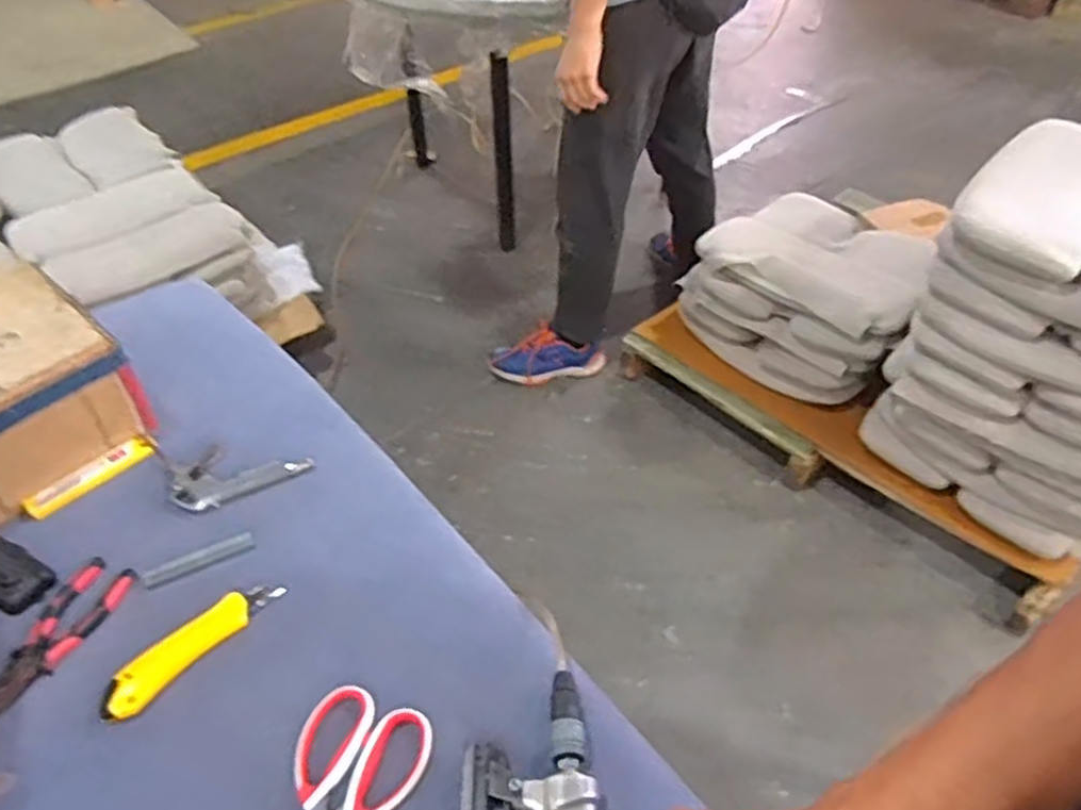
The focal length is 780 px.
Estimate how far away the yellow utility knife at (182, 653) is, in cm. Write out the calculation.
Edge pixels: (101, 717), (262, 586)
True span across the line of sight ≈ 18.2 cm
Apparent span = sqrt((262 - 101)^2 + (717 - 586)^2) = 208 px
Depth = focal length * true span / apparent span = 780 * 18.2 / 208 = 68.2 cm
